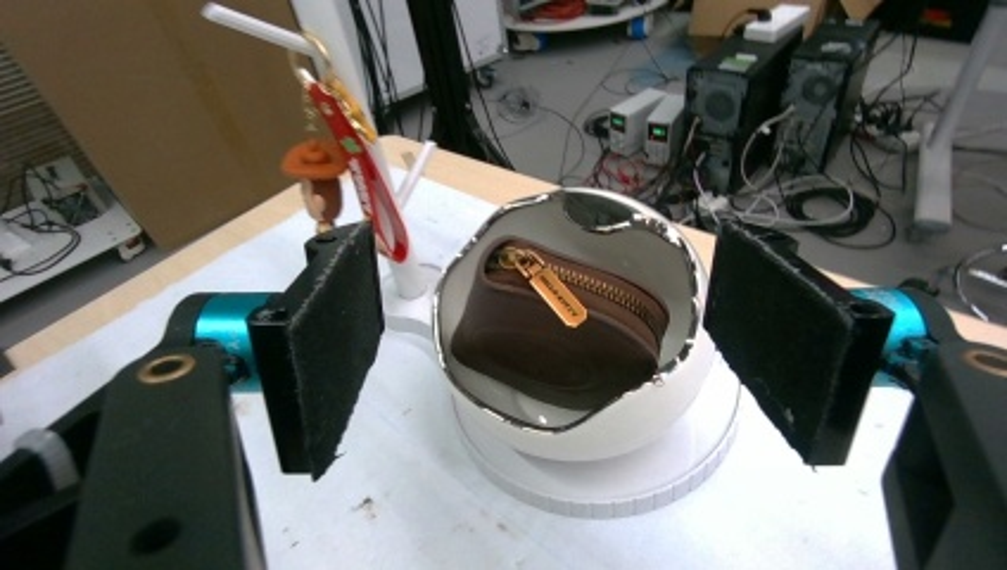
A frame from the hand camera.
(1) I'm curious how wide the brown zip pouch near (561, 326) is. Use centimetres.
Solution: 8 centimetres
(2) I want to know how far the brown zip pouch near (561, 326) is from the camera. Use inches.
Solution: 8 inches
